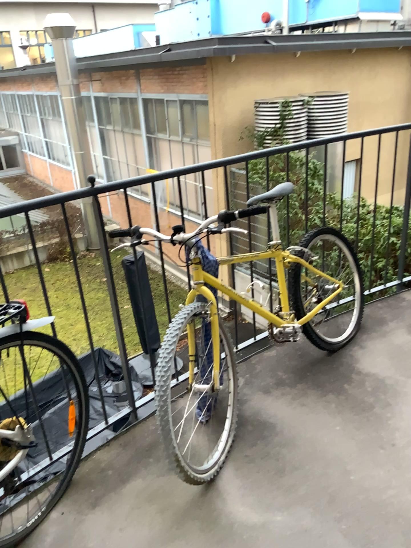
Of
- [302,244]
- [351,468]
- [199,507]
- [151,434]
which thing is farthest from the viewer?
[302,244]

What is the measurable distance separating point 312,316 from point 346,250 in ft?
1.78

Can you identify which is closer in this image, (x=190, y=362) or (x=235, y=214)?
(x=235, y=214)

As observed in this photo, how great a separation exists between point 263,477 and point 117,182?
118 cm

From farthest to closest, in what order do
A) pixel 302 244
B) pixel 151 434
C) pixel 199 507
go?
pixel 302 244, pixel 151 434, pixel 199 507

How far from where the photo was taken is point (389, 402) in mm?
1945

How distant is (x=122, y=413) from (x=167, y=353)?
1.96ft

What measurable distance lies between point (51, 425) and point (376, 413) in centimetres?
129

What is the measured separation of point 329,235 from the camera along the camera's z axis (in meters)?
2.41

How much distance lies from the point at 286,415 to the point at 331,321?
73 cm

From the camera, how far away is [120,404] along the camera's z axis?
1.91 m

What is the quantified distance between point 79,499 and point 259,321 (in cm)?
113

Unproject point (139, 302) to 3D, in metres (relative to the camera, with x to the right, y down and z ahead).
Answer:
(-0.26, 0.13, 1.77)

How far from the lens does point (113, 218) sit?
1687mm

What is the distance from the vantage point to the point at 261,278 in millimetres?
2252

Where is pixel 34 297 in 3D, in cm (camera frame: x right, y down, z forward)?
(-70, 12, 188)

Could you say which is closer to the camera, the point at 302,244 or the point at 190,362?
the point at 190,362

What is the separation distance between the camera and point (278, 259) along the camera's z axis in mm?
2090

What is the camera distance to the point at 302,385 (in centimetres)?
209

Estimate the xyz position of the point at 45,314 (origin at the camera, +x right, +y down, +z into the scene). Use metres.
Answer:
(-0.55, 0.16, 1.55)

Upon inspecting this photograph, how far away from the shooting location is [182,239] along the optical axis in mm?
1681

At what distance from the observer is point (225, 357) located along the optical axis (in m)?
1.88

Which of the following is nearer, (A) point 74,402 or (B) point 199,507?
(B) point 199,507
